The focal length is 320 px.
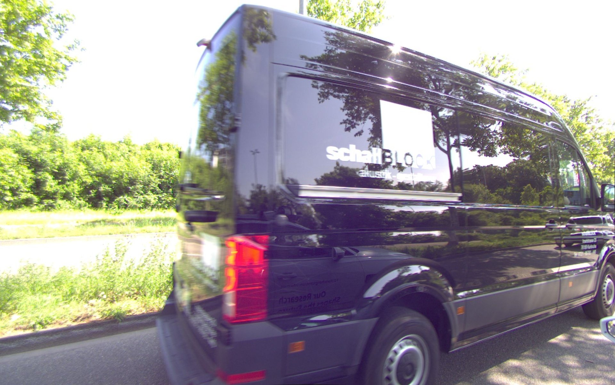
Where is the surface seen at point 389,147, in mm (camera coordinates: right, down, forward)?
(519, -296, 2063)

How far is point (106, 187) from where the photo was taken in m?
1.29

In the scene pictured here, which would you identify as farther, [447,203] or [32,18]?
[447,203]

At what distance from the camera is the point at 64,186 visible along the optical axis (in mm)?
1183

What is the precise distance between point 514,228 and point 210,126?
2688 mm

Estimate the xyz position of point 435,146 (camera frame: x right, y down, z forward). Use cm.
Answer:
(176, -66, 442)

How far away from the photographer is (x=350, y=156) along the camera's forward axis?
74.4 inches

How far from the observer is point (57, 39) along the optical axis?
1.23 meters

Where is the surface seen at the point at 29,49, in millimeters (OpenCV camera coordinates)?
(-1085, -539, 1220)

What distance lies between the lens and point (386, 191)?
6.66 feet

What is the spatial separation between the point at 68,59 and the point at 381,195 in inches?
66.3

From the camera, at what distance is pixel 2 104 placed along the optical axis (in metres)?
1.17

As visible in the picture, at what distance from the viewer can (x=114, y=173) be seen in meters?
1.29

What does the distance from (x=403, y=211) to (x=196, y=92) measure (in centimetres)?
140

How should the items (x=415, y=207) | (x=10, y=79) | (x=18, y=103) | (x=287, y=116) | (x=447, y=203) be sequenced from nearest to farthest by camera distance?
1. (x=10, y=79)
2. (x=18, y=103)
3. (x=287, y=116)
4. (x=415, y=207)
5. (x=447, y=203)

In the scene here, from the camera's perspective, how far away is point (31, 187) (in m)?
1.16

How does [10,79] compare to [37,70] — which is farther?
[37,70]

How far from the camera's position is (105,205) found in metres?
1.26

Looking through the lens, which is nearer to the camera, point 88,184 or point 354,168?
point 88,184

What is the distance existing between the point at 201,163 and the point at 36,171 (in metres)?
0.59

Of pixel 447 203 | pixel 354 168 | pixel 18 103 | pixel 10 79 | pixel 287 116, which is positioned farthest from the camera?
pixel 447 203

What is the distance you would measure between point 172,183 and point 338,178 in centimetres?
89

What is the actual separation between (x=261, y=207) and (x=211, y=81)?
63cm
